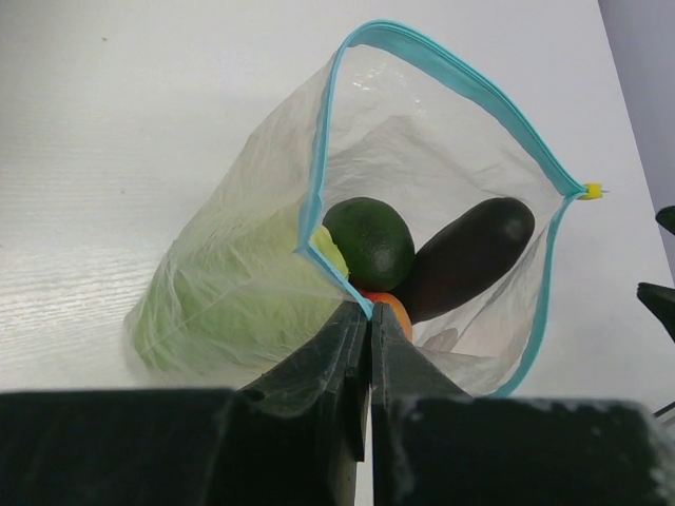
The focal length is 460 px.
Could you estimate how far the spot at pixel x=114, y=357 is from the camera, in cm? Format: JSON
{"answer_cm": 33.9}
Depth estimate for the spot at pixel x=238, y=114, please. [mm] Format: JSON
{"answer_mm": 416}
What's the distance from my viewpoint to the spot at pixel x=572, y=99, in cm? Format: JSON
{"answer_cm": 64.0}
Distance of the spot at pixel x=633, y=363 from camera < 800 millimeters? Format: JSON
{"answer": true}
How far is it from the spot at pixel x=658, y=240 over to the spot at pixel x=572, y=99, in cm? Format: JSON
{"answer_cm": 26.5}
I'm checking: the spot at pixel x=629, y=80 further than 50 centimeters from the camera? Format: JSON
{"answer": true}
